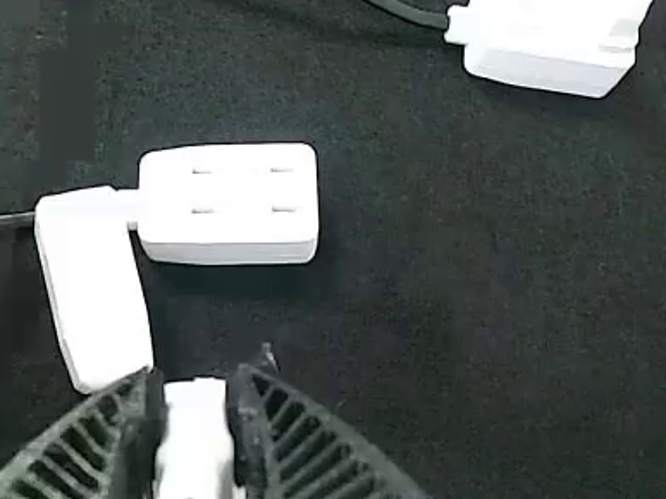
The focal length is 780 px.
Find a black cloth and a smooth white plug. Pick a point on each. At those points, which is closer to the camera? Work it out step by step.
Black cloth: at (570, 315), depth: about 22.9 cm
Smooth white plug: at (195, 463), depth: about 11.9 cm
Comparison: 11.9 < 22.9
Closer: smooth white plug
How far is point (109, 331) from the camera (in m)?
0.190
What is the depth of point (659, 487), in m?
0.215
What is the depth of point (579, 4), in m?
0.238
